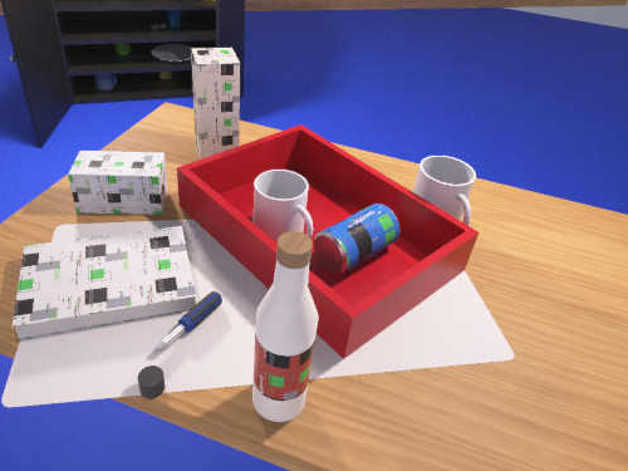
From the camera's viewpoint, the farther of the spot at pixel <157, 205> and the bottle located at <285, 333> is the spot at pixel <157, 205>.
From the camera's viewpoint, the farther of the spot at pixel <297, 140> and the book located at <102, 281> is the spot at pixel <297, 140>.
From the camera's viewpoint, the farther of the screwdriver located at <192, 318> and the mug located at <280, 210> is the mug.
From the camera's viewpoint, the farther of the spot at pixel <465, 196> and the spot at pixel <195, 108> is the spot at pixel <195, 108>.
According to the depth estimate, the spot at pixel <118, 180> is 76 centimeters from the camera.
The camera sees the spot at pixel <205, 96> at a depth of 85 centimeters.
